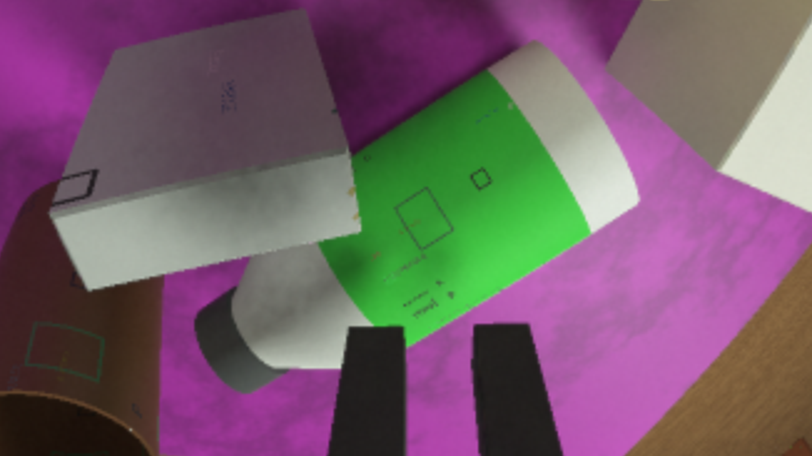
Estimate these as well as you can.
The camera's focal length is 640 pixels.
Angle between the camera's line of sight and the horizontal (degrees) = 50
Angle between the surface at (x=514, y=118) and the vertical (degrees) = 29
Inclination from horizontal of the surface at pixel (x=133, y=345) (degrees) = 89
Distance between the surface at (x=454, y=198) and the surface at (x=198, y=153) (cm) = 6
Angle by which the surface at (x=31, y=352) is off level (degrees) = 90
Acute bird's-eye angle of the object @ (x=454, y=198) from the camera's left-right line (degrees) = 31
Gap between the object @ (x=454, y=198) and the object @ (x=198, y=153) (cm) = 2
